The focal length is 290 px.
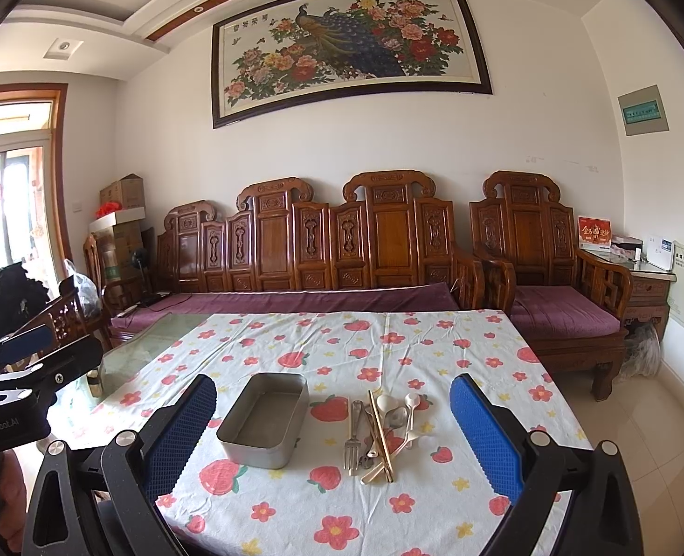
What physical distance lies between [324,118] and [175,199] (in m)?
1.269

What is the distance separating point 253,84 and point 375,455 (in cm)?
205.3

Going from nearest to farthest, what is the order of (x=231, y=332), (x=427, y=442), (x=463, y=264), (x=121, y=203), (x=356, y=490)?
(x=356, y=490) → (x=427, y=442) → (x=231, y=332) → (x=463, y=264) → (x=121, y=203)

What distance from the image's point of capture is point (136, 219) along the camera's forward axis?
5.900 ft

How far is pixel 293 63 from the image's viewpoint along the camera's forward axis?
1.455 metres

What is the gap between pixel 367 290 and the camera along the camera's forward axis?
154.2 cm

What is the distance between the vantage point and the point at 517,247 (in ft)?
4.573

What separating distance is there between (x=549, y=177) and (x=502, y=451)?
1876 mm

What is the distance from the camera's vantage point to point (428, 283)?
1.531 metres

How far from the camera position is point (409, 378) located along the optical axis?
0.593 m

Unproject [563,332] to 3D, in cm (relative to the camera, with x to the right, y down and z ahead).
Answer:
(86.6, 19.2, 85.9)

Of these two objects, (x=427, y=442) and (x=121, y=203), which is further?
(x=121, y=203)

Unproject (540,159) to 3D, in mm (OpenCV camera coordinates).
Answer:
(1194, -736, 1318)

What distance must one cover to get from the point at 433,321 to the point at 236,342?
616mm

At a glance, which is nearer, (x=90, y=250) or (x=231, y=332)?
(x=231, y=332)

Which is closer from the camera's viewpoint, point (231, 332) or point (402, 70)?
point (231, 332)

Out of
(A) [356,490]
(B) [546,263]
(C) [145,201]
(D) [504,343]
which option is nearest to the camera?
(A) [356,490]

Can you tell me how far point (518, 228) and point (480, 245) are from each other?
265 mm

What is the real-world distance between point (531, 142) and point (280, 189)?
1.578 m

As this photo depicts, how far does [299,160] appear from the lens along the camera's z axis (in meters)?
1.648

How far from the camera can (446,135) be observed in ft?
4.704

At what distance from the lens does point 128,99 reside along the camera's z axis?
5.672ft

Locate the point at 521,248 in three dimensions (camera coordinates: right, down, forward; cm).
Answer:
(101.3, -18.3, 138.7)
